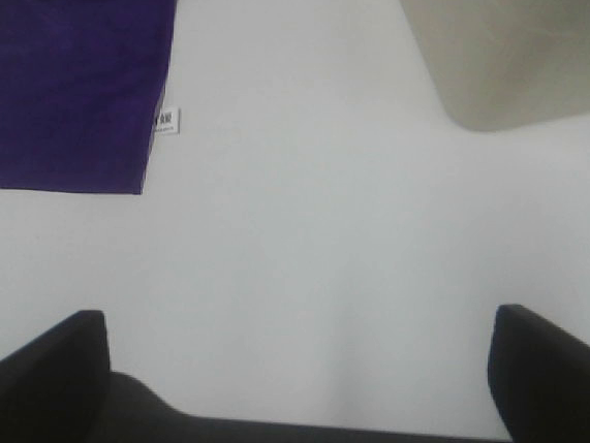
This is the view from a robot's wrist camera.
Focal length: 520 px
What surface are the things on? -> A plain white tabletop
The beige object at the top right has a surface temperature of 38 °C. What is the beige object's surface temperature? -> The beige object's surface temperature is 38 °C.
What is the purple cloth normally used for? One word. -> Wiping
Quick one: depth of the towel @ (66, 80)? Roughly is fine. -> About 411 mm.
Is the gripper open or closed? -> It is open
Distance of the spot at (480, 41) relative to the towel @ (66, 80)? Roughly is fine. -> About 310 mm.
Tell me the distance from the viewpoint to the spot at (401, 331). Roughly is fine. -> About 349 mm.
What distance is the spot at (374, 126) from the camera at? Roughly is fine. -> About 401 mm.
